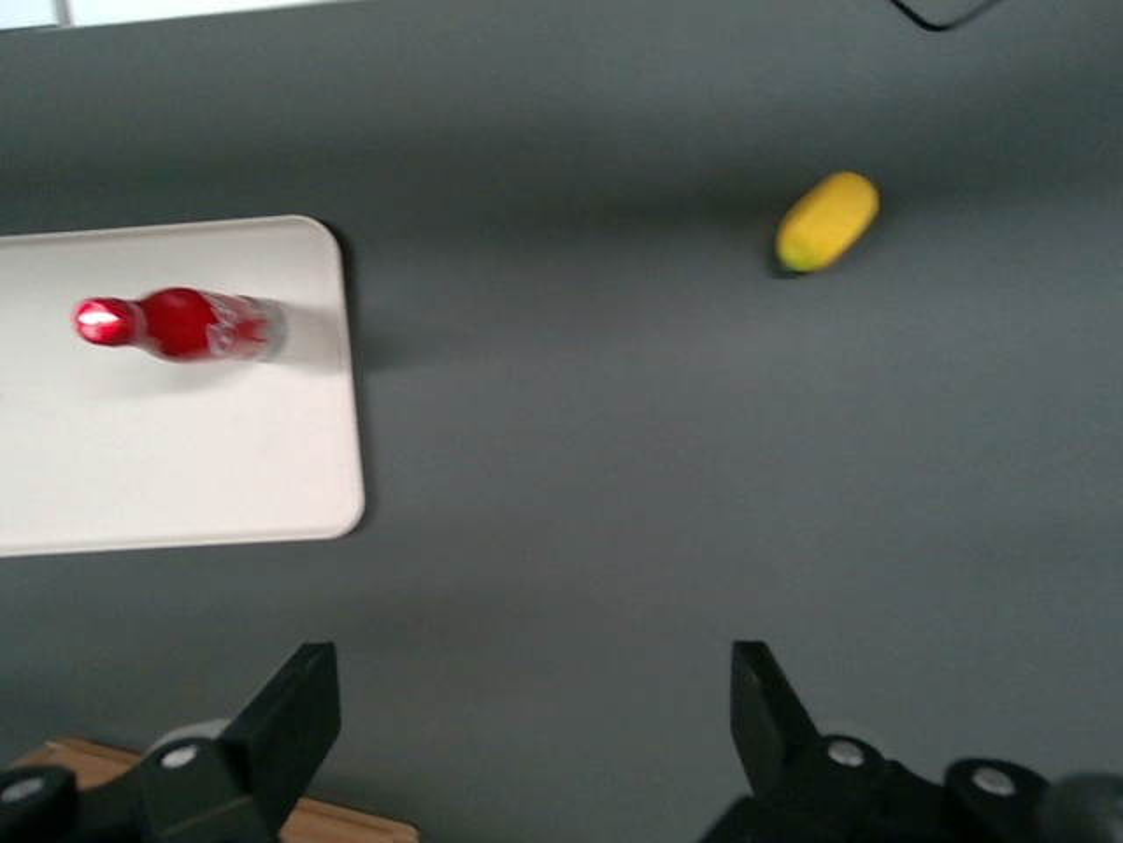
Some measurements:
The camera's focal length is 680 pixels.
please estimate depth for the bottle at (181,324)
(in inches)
Roughly 16.9 in
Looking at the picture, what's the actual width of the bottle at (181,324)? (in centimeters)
Roughly 4.7 cm
